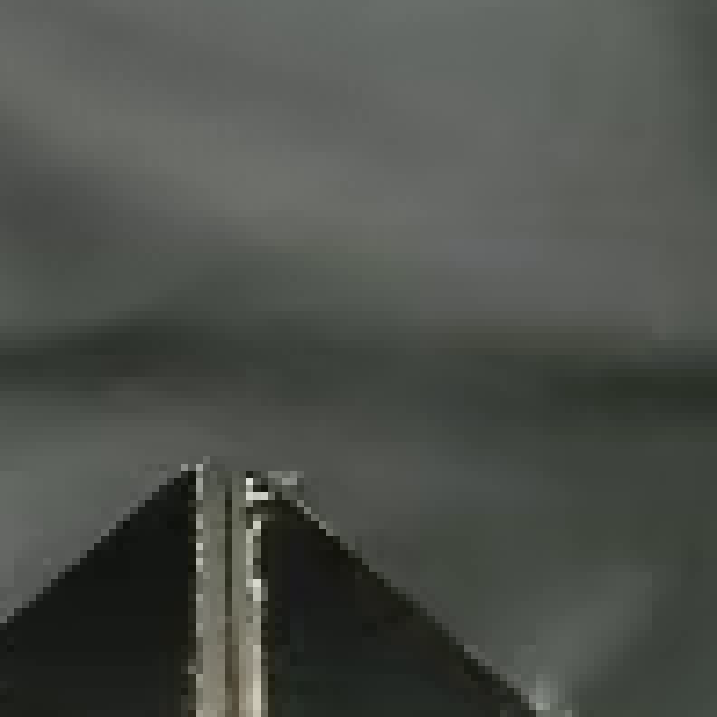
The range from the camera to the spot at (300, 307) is 23.9cm.
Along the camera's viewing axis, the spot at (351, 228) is 24.2cm out.
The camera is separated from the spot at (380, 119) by 24.3cm.
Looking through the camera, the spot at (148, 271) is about 22.6cm away.
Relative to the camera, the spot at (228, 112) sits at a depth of 23.0cm.
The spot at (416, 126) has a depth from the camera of 24.6cm.
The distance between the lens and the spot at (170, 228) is 22.7cm.
